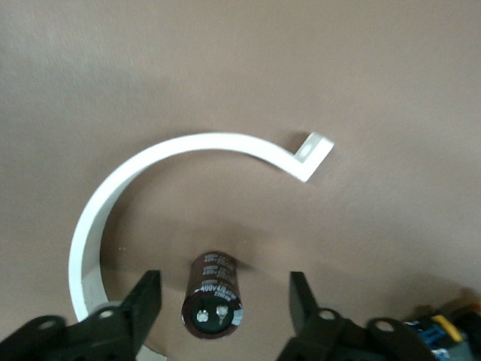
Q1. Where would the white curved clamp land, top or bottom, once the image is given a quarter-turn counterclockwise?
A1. Bottom.

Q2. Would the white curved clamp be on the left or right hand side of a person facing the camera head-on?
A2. Right.

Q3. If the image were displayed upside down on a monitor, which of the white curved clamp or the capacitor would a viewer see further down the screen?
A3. The white curved clamp.

